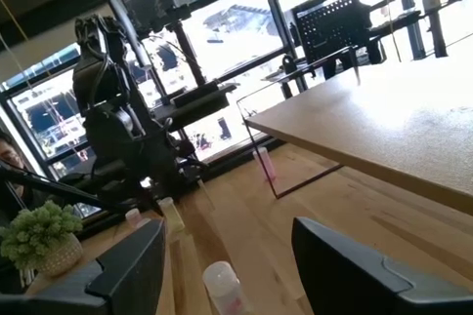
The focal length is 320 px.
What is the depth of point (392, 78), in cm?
35.9
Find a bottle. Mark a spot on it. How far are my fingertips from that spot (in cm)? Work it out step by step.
Where the fingertips would meet: at (235, 230), depth ≈ 10.9 cm
Bottle: at (222, 283), depth ≈ 31.6 cm
Forward = object depth - fingertip depth = 31.6 - 10.9 = 20.7 cm
Right of the fingertips ≈ 0.7 cm
Down from the fingertips ≈ 8.8 cm
Total distance = sqrt(forward^2 + right^2 + down^2) = sqrt(20.7^2 + 0.7^2 + 8.8^2) = 22.5 cm
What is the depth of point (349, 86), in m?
0.41
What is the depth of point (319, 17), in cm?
225.2
